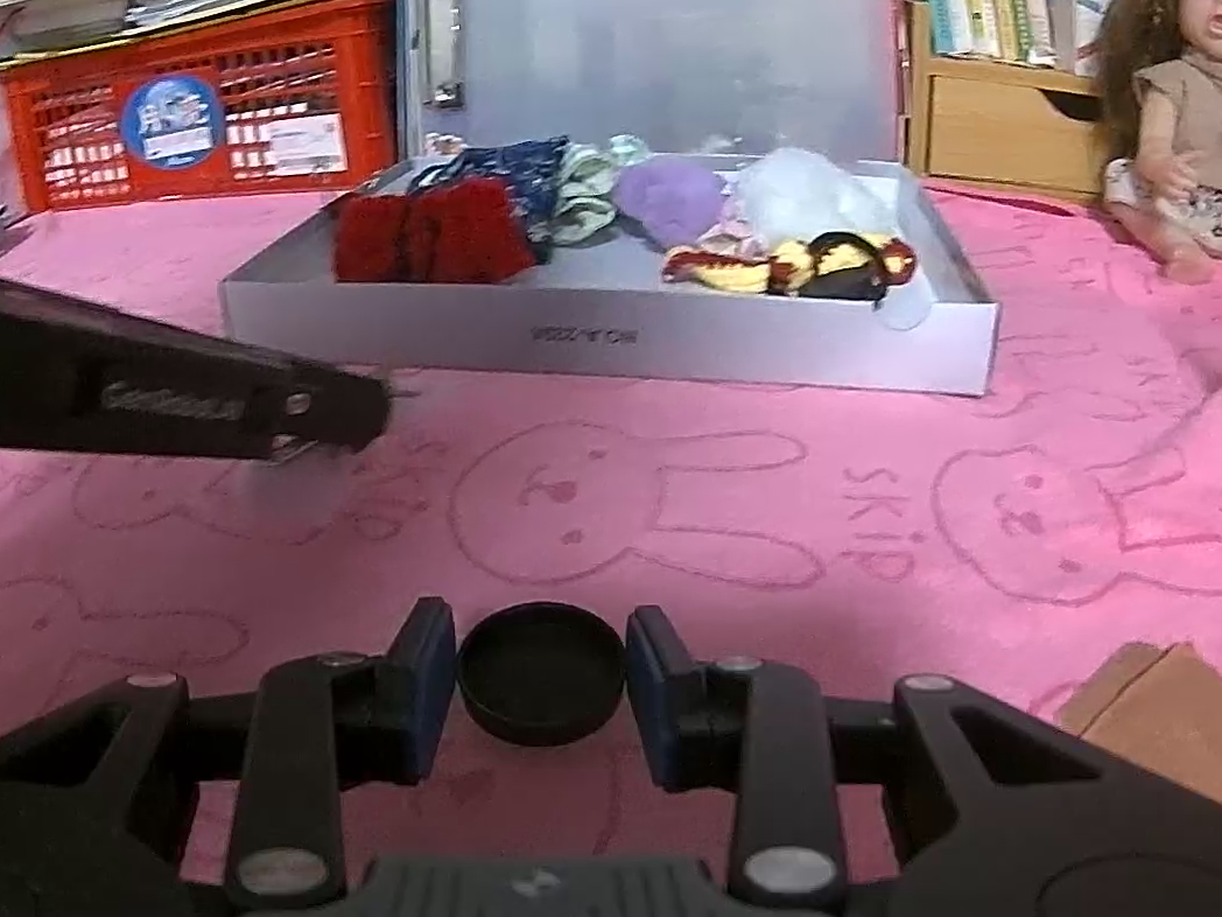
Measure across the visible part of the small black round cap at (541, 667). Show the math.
Actual span ≈ 2.6 cm
Edges: (541, 602), (541, 748)
Apparent span = 748 - 602 = 146 px
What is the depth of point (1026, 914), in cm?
4.6
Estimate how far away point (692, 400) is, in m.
0.295
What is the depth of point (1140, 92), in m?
0.422
